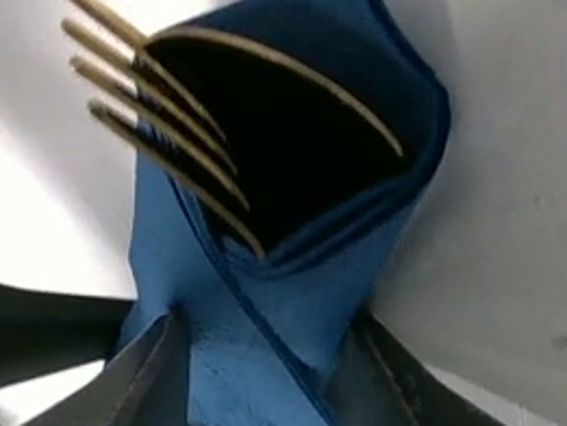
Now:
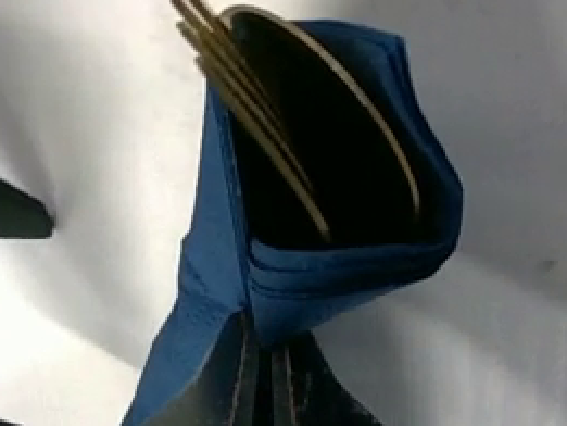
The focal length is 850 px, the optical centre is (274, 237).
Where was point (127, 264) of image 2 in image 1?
hidden
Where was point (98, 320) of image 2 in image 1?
hidden
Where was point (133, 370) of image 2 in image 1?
hidden
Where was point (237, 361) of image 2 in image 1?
on the gripper
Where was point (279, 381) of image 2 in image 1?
on the gripper
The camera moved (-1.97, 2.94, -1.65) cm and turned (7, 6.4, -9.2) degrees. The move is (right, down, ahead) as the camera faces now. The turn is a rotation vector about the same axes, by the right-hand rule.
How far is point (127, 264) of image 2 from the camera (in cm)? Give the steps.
Same point in image 1: hidden, so can't triangulate
Estimated depth ≈ 23.0 cm
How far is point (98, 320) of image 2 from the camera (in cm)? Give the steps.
Same point in image 1: hidden, so can't triangulate
Estimated depth ≈ 25.4 cm
